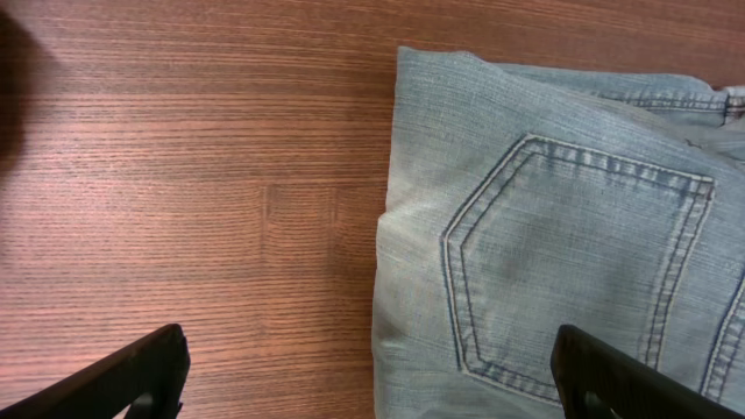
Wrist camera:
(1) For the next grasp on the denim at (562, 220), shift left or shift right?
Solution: right
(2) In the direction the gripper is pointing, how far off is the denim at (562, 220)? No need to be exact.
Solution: 4 inches
